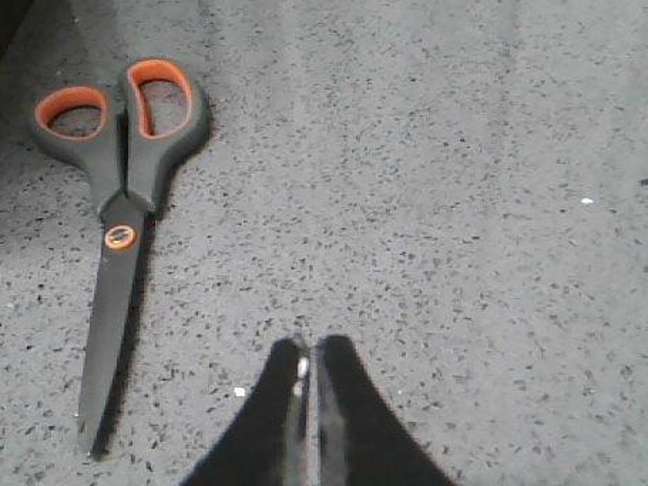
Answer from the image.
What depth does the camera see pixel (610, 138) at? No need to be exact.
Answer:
It's 29 cm away.
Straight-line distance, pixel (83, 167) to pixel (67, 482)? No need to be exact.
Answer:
Around 13 cm, point to point.
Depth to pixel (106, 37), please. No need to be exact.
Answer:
37 cm.
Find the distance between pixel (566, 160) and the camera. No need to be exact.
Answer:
Pixel (566, 160) sits about 28 cm away.
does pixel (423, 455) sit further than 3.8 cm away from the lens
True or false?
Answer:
True.
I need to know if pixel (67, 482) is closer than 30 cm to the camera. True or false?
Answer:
True.
